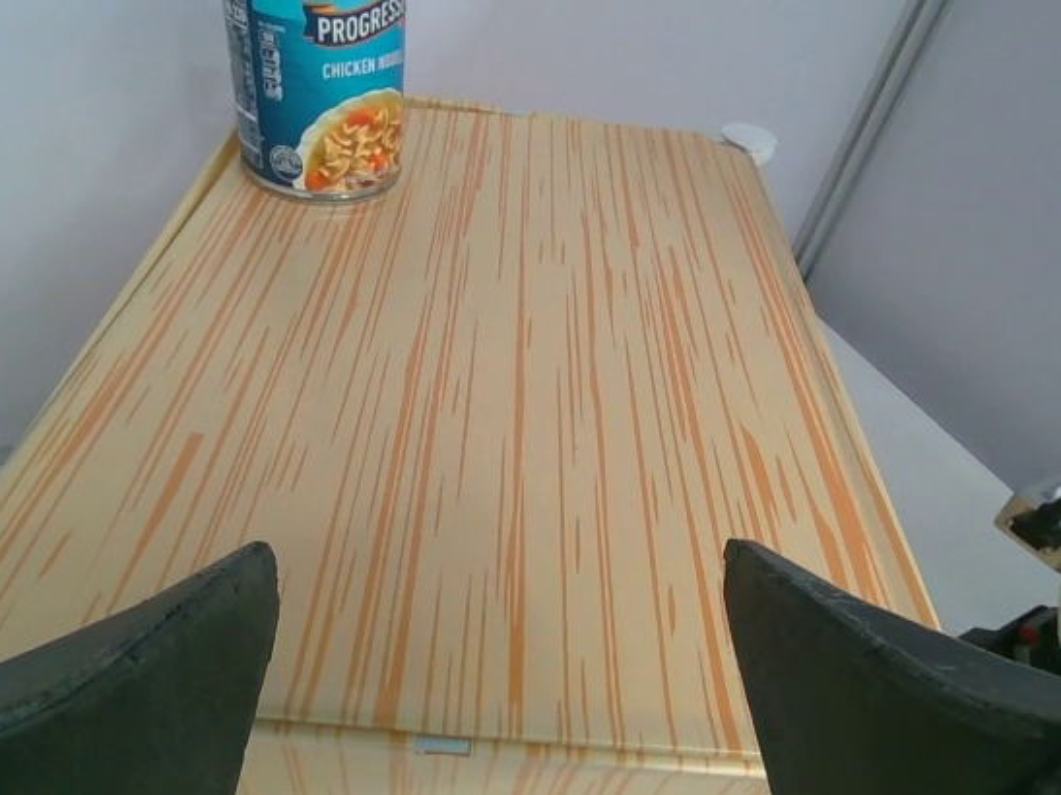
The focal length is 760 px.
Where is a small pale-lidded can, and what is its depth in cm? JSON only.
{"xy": [317, 66], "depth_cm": 33.9}
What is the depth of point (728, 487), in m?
0.27
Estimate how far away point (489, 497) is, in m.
0.26
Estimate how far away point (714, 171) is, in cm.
44.7
